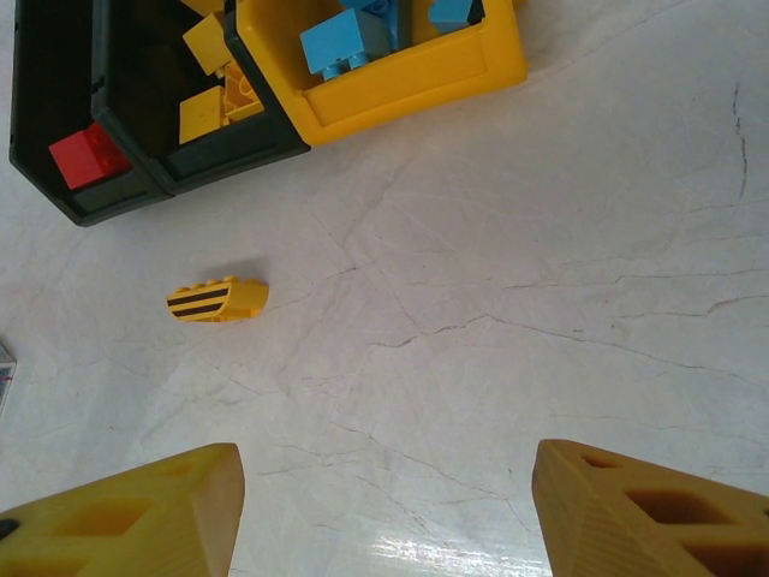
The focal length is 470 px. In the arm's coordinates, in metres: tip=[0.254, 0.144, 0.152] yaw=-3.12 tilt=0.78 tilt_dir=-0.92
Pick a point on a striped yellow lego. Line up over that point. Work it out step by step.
Striped yellow lego: pixel (218, 299)
Spot straight below the gripper: (542, 404)
Error right in the image ≈ -0.180 m
Error up in the image ≈ 0.057 m
Image right, in the arm's axes = (cos(yaw), sin(yaw)) = (cos(-3.12), sin(-3.12)) = (-1.000, -0.022)
Image up, in the arm's axes = (-sin(yaw), cos(yaw)) = (0.022, -1.000)
Move = error right × image right + error up × image up = -0.180 × (-1.000, -0.022) + 0.057 × (0.022, -1.000) = (0.181, -0.053) m
Target = tip + move = (0.254, 0.144) + (0.181, -0.053) = (0.435, 0.091) m
Distance to move = √(0.181² + (-0.053)²) = 0.189 m
Lined up before the move (within 0.02 m)? 0.189 ≥ 0.02, so no
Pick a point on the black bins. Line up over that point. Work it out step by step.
Black bins: pixel (30, 144)
Spot straight below the gripper: (542, 404)
Error right in the image ≈ -0.340 m
Error up in the image ≈ 0.179 m
Image right, in the arm's axes = (cos(yaw), sin(yaw)) = (cos(-3.12), sin(-3.12)) = (-1.000, -0.022)
Image up, in the arm's axes = (-sin(yaw), cos(yaw)) = (0.022, -1.000)
Move = error right × image right + error up × image up = -0.340 × (-1.000, -0.022) + 0.179 × (0.022, -1.000) = (0.344, -0.172) m
Target = tip + move = (0.254, 0.144) + (0.344, -0.172) = (0.598, -0.028) m
Distance to move = √(0.344² + (-0.172)²) = 0.385 m
Lined up before the move (within 0.02 m)? 0.385 ≥ 0.02, so no
